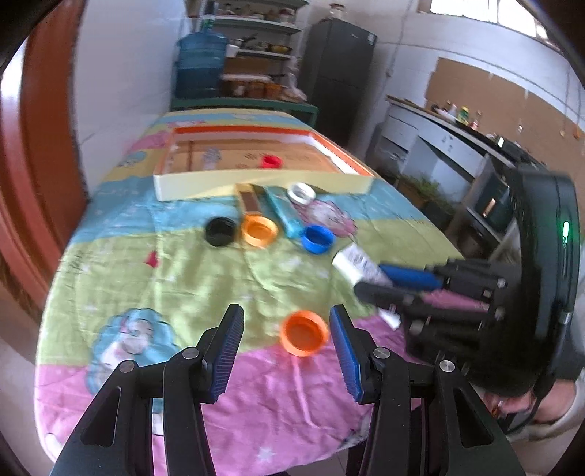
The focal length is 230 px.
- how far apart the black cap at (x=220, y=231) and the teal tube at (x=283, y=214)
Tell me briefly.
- 68 mm
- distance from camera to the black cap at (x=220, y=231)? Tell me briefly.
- The black cap at (x=220, y=231) sits about 203 mm away.
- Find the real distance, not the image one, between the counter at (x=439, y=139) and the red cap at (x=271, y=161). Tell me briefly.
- It comes to 1242 mm.
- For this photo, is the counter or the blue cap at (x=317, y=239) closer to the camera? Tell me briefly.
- It's the blue cap.
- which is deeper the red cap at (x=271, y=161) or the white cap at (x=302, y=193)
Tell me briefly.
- It's the red cap.
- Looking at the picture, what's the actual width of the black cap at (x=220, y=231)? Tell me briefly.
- Best guess: 30 mm.
